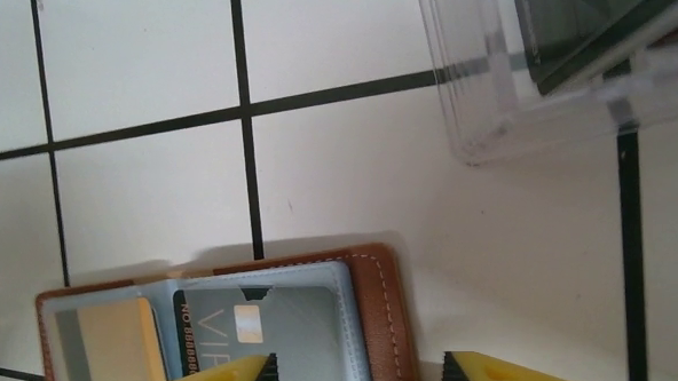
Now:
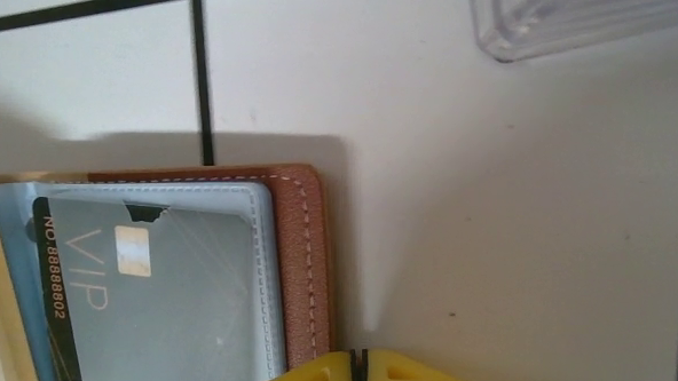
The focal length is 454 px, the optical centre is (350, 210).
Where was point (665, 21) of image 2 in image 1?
[588, 135]
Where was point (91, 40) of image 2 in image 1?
[168, 149]
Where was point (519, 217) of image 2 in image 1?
[495, 282]
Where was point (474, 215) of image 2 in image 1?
[461, 281]
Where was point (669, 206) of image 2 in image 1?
[607, 272]
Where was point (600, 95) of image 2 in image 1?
[547, 189]
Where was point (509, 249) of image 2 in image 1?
[489, 307]
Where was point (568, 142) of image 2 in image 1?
[527, 224]
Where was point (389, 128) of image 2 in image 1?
[393, 215]
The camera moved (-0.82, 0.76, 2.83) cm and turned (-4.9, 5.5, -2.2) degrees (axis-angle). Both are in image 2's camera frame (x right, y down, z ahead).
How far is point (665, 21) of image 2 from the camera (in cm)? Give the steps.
In image 1: (588, 135)
Lens distortion: small
With the camera's turn undone = (588, 135) rotated by (4.9, -5.5, 2.2) degrees = (542, 107)
Disparity in x = 542 - 665 = -123 px
Pixels from centre = 542 - 350 = 192 px
Depth = (focal length * move right - pixels from centre * move ahead) / disparity = (454 * (-0.82) - 192 * 2.83) / (-123) = (-372.28 - 543.36) / (-123) = -915.64 / (-123) = 7.4 cm
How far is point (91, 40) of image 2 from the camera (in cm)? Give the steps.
In image 1: (168, 149)
Lens distortion: small
With the camera's turn undone = (168, 149) rotated by (4.9, -5.5, 2.2) degrees = (115, 97)
Disparity in y = 97 - 40 = 57 px
Pixels from centre = 97 - 210 = -113 px
Depth = (focal length * move down - pixels from centre * move ahead) / disparity = (454 * 0.76 - (-113) * 2.83) / 57 = (345.04 - (-319.79)) / 57 = 664.83 / 57 = 11.7 cm
